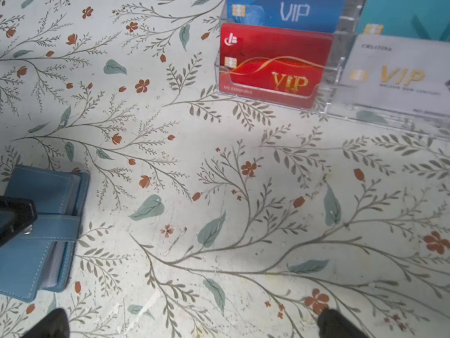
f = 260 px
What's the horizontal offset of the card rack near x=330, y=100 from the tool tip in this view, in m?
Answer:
0.11 right
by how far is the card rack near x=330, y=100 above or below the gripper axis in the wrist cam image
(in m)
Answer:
0.05 up
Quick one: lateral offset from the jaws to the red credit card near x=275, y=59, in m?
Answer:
0.07 right
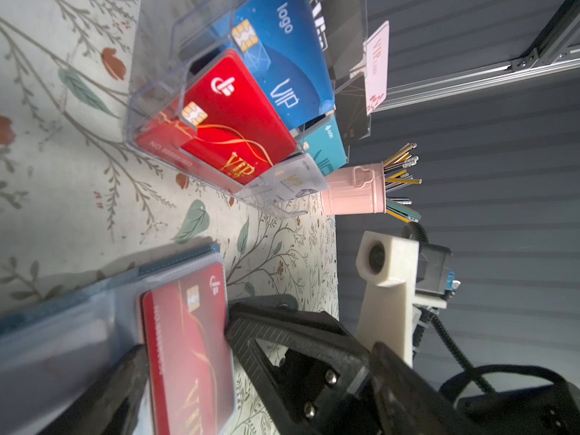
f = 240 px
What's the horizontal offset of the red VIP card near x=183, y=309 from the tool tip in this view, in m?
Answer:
0.03 left
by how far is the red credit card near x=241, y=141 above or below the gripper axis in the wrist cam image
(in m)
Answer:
0.06 up
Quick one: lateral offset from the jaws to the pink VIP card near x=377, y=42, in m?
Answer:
0.09 right
